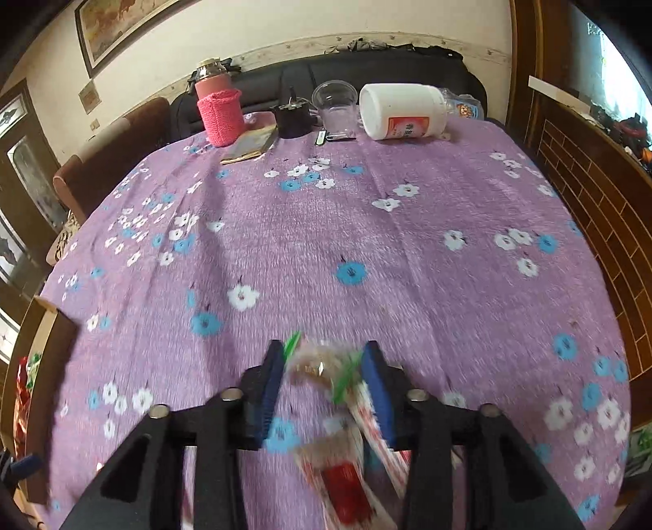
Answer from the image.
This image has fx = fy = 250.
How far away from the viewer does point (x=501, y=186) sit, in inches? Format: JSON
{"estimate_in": 8.6}
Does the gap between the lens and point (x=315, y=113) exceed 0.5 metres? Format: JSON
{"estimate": false}
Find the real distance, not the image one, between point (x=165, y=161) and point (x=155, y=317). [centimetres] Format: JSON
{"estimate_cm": 44.9}
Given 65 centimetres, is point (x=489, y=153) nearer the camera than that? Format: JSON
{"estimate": true}
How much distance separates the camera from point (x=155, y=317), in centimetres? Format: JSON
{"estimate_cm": 19.0}
